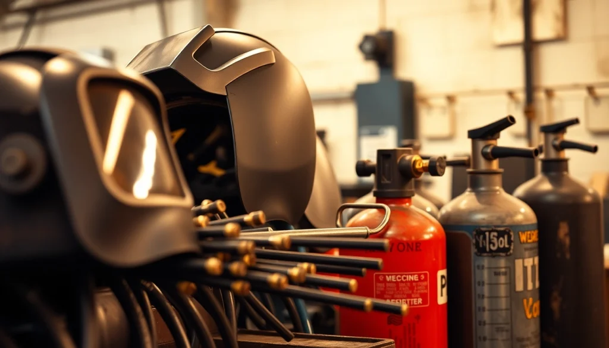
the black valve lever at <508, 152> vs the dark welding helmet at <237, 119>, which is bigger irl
dark welding helmet

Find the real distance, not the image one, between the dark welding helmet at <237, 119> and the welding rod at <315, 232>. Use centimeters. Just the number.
22

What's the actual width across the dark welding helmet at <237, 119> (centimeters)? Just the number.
21

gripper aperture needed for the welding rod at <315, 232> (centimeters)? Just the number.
1

